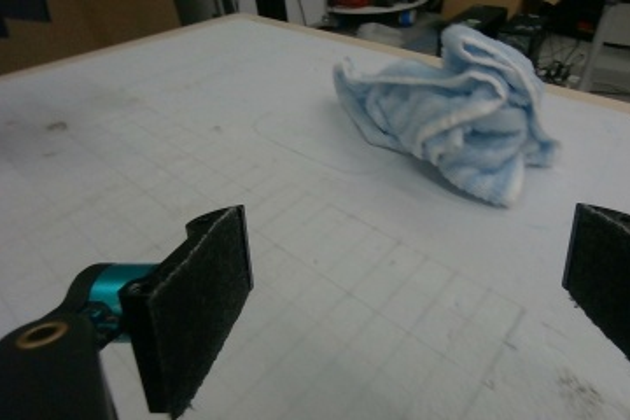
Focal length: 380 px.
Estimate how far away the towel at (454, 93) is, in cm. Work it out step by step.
True size ≈ 8.8 cm
Endpoints: (420, 159), (485, 35)
Apparent size = √((485 − 420)² + (159 − 35)²) = 140 px
Depth = focal length × true size / apparent size = 380 × 8.8 / 140 = 23.9 cm
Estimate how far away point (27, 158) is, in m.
0.317
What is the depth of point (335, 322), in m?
0.190
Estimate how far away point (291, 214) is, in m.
0.254
